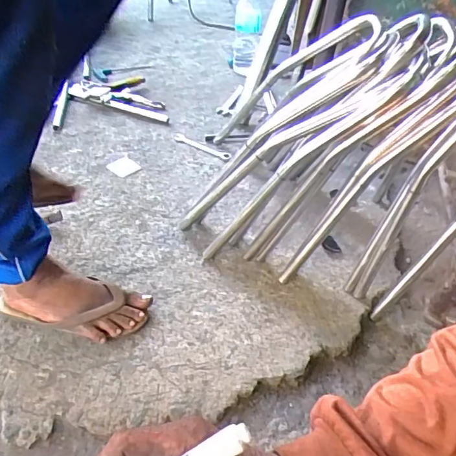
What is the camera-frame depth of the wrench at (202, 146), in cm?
122.5
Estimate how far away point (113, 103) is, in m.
1.326
